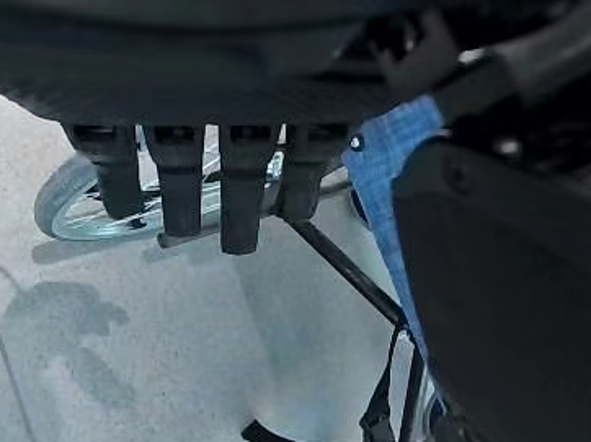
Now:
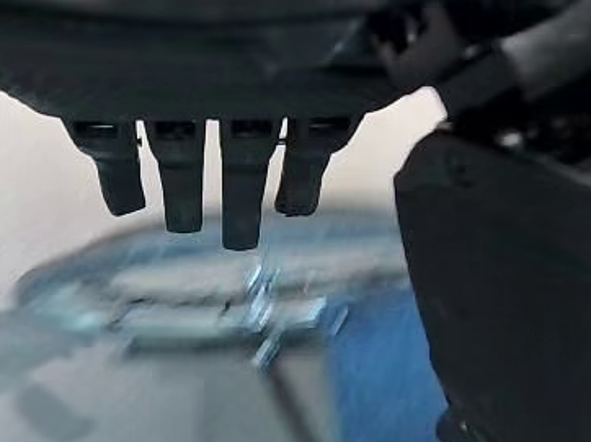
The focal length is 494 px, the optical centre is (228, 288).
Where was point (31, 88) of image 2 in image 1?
on the gripper
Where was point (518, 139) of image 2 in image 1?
on the gripper
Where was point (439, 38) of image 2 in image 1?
on the gripper
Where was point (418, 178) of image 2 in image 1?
on the gripper
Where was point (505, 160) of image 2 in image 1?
on the gripper
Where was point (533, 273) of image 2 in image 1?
on the gripper
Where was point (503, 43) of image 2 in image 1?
on the gripper
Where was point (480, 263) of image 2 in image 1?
on the gripper
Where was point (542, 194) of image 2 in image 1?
on the gripper
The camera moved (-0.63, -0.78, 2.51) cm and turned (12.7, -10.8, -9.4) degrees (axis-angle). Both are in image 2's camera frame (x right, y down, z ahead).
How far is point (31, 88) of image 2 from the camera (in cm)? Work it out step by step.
Match in image 1: it moves with the camera, so can't triangulate
Depth ≈ 6.5 cm
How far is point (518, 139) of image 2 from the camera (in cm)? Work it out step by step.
Match in image 1: it moves with the camera, so can't triangulate
Depth ≈ 5.1 cm
